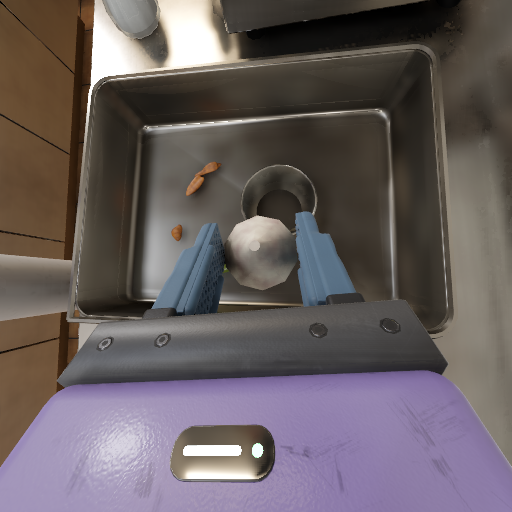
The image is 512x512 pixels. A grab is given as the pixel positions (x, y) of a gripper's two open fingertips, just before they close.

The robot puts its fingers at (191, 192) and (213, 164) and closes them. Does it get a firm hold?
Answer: No

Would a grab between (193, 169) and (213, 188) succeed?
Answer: Yes

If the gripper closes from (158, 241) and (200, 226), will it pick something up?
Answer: Yes

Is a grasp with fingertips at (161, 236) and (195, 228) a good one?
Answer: Yes

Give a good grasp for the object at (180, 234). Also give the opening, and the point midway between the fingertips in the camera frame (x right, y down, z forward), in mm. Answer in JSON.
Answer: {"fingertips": [[165, 234], [191, 231]], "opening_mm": 35, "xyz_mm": [-98, -29, 289]}

